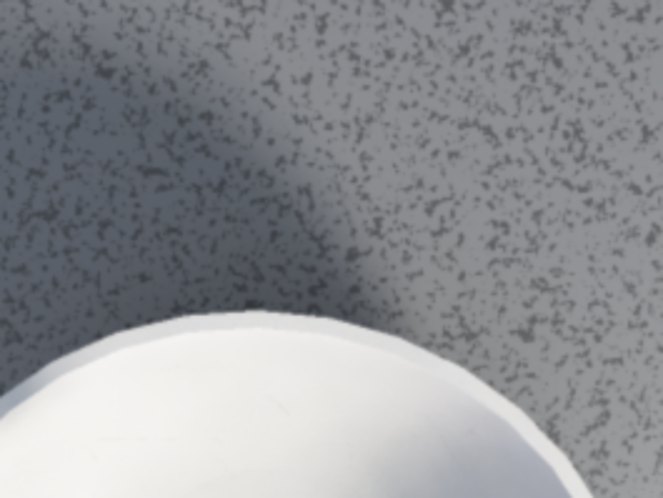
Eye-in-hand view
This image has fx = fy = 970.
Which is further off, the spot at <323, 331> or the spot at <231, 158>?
spot at <231, 158>
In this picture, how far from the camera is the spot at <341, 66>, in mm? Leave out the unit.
207
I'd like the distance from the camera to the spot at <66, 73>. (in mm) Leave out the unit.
205
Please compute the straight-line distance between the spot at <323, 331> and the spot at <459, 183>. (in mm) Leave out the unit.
57
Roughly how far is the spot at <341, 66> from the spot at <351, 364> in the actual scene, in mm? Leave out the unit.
62
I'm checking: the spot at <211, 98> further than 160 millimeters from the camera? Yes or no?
Yes
